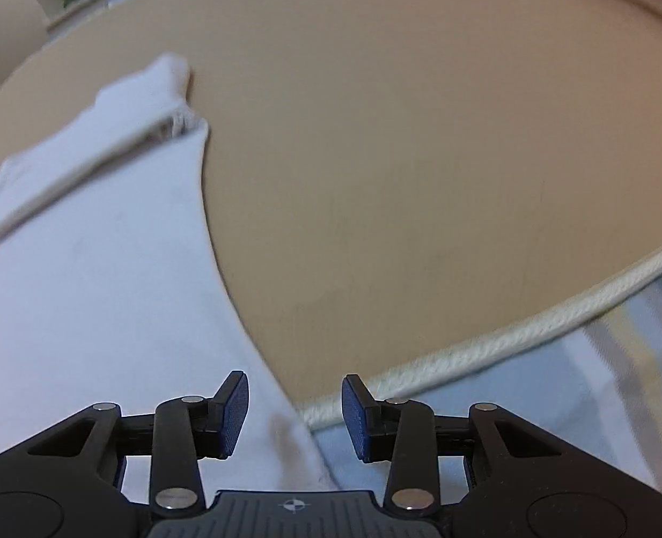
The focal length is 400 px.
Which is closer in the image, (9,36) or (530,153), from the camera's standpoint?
(530,153)

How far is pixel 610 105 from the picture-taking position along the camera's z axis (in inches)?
10.50

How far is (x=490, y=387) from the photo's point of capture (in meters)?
0.18

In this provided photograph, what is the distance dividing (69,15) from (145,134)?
1996mm

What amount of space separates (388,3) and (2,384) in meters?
0.60

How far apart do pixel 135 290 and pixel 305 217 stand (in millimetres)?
123

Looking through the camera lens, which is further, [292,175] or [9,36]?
[9,36]

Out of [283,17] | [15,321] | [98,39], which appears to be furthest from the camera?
[98,39]

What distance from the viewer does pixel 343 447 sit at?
17.4 centimetres

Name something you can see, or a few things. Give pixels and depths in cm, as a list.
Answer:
- cream piping [514, 335]: 18.8 cm

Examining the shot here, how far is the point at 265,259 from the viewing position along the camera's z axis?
9.60 inches

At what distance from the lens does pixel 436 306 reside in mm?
204

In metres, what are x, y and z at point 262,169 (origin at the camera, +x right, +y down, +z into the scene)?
(-0.051, -0.075, 0.296)

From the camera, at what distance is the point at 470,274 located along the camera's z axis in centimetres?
21.1

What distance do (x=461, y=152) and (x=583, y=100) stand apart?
0.14 m

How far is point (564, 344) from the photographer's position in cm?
18.2

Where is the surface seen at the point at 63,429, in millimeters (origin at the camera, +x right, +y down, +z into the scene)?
(-61, 37, 73)

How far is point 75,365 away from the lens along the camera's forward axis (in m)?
0.22
